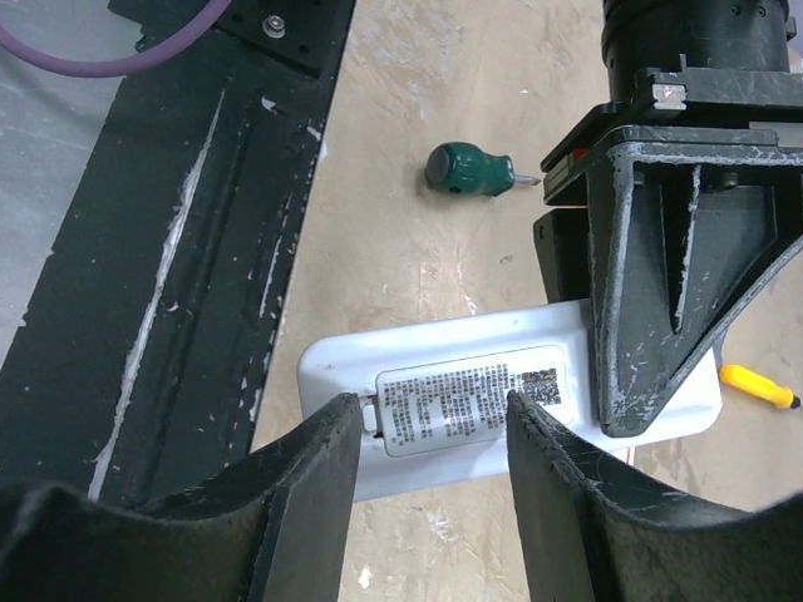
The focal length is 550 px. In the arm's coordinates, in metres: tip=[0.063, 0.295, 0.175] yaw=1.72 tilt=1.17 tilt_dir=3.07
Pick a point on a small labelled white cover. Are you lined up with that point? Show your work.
Small labelled white cover: at (429, 370)
Spot straight below the gripper: (426, 405)
Error right in the picture: about 0.000 m
Error up in the picture: about 0.009 m
Picture right, in the arm's axes = (cos(yaw), sin(yaw)) = (cos(1.72), sin(1.72)) = (-0.149, 0.989)
Picture up, in the arm's axes = (-sin(yaw), cos(yaw)) = (-0.989, -0.149)
Move = error right * picture right + error up * picture up = 0.000 * (-0.149, 0.989) + 0.009 * (-0.989, -0.149) = (-0.009, -0.001) m
Target = tip + move = (0.063, 0.295) + (-0.009, -0.001) = (0.054, 0.294) m
Distance to move = sqrt((-0.009)^2 + (-0.001)^2) = 0.009 m
Lined up (within 0.02 m)? 0.009 < 0.02, so yes
